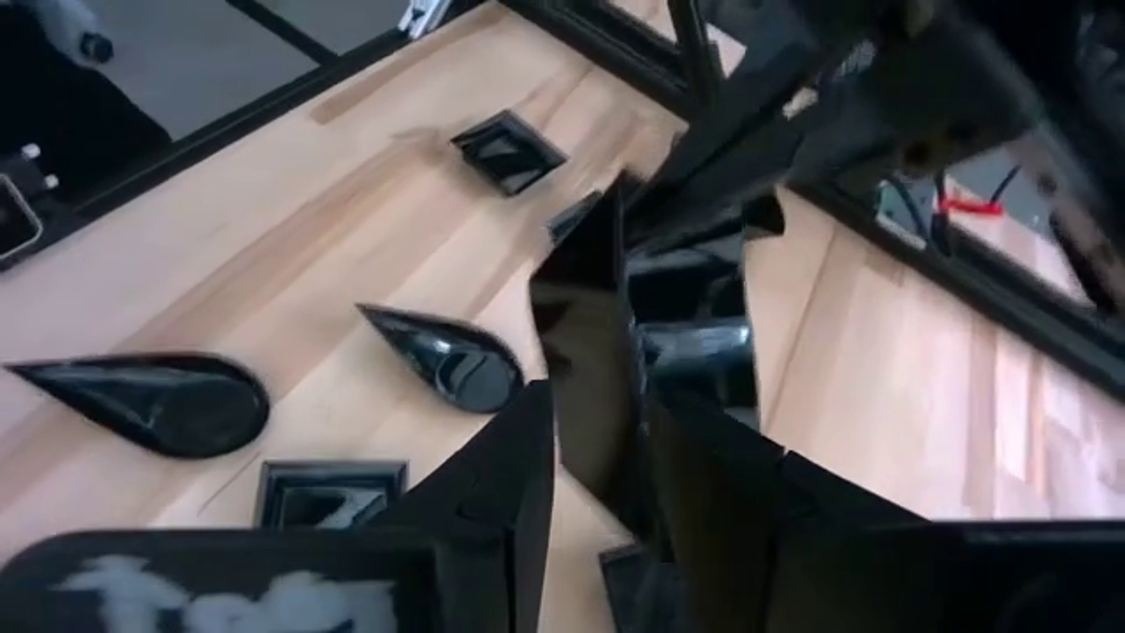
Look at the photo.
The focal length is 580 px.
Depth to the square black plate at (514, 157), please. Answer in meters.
It's about 0.404 meters away.

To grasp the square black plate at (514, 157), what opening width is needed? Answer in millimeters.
Approximately 59 millimeters.

